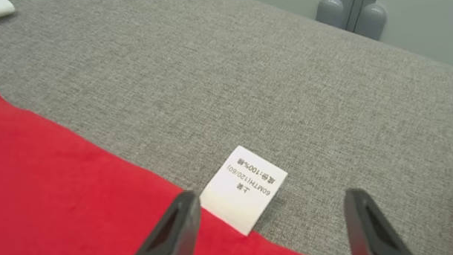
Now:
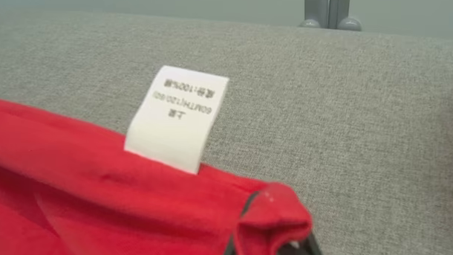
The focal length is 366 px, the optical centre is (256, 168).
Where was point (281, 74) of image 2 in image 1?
[283, 99]
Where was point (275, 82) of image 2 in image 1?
[274, 110]
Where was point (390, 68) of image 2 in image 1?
[410, 116]
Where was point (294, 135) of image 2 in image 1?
[281, 196]
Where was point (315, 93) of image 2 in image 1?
[318, 136]
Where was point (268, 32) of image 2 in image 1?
[281, 29]
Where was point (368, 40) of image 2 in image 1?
[392, 68]
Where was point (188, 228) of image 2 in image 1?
out of view
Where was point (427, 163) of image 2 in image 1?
out of view
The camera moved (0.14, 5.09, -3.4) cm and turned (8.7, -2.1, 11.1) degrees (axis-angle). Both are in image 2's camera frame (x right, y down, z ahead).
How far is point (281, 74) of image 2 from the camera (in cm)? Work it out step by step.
Match in image 1: (283, 99)
Lens distortion: small
Without the rotation = (283, 99) rotated by (-8.7, 2.1, -11.1) degrees = (288, 150)
Disparity in y = 150 - 74 = 76 px
Pixels from centre = 150 - 168 = -18 px
Depth = (focal length * move down - pixels from centre * move ahead) / disparity = (366 * 5.09 - (-18) * (-3.4)) / 76 = (1862.94 - 61.2) / 76 = 1801.74 / 76 = 23.7 cm
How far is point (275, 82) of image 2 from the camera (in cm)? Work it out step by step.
Match in image 1: (274, 110)
Lens distortion: small
Without the rotation = (274, 110) rotated by (-8.7, 2.1, -11.1) degrees = (281, 162)
Disparity in y = 162 - 82 = 80 px
Pixels from centre = 162 - 168 = -6 px
Depth = (focal length * move down - pixels from centre * move ahead) / disparity = (366 * 5.09 - (-6) * (-3.4)) / 80 = (1862.94 - 20.4) / 80 = 1842.54 / 80 = 23.0 cm
